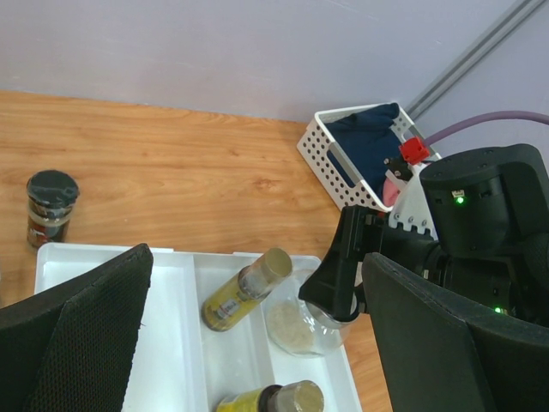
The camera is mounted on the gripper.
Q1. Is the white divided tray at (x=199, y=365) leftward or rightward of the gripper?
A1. left

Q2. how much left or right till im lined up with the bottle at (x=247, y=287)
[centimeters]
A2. left: 1.3 cm

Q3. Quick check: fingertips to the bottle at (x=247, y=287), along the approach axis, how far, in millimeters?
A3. 88 mm

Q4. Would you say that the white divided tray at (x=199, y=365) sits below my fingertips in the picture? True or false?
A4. true

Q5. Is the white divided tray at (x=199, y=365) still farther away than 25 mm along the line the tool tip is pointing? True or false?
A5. true

